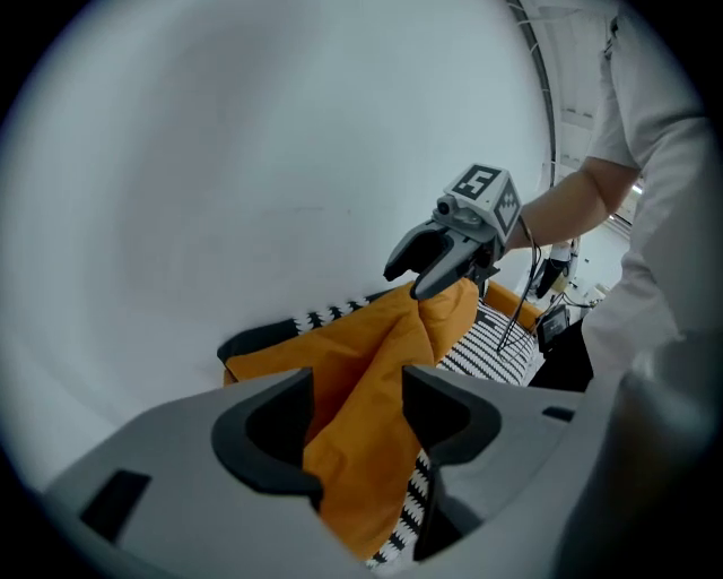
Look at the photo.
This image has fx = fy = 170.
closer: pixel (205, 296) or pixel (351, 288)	pixel (205, 296)
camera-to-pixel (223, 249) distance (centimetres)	28
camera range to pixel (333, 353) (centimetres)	34
